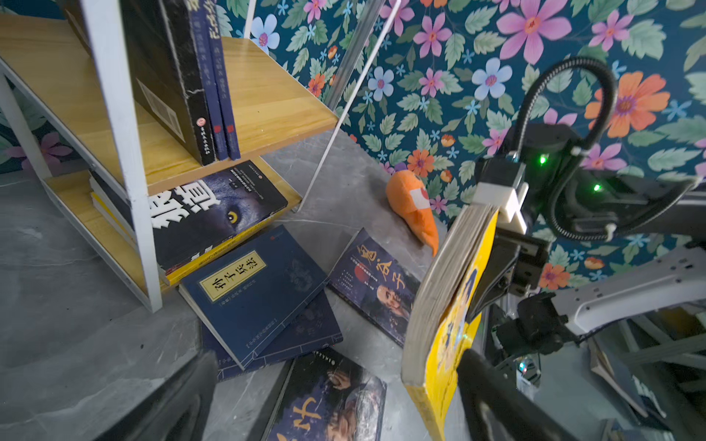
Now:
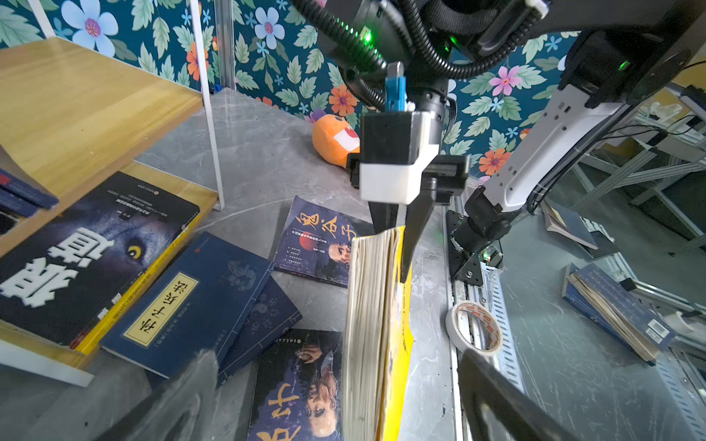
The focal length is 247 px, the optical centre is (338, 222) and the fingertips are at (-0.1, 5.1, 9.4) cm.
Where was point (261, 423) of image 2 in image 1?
[282, 426]
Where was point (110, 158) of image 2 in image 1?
[274, 140]
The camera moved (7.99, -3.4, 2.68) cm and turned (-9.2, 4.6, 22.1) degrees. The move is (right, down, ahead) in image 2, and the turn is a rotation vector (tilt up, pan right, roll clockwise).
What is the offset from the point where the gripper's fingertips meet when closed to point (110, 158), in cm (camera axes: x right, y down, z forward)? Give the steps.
In image 1: (274, 140)
Lens distortion: small
With the camera's turn undone = (274, 140) rotated by (9.2, -4.6, -22.1) degrees = (211, 129)
Parallax in x = 211 - 110 = 101 px
Pixels from centre = 211 - 338 = -127 px
Depth = (focal length * move right - pixels from centre * move ahead) / parallax = (247 * 7.99 - (-127) * 2.68) / 101 = (1973.53 - (-340.36)) / 101 = 2313.89 / 101 = 22.9 cm
Right of the camera ~ -21.2 cm
Down from the camera ~ -5.6 cm
From the fingertips = (right, down, depth) - fingertips = (-21.2, -5.6, 22.9) - (-0.1, 5.1, 9.4) = (-21.1, -10.7, 13.5) cm
Would the fingertips close on that exact spot? no
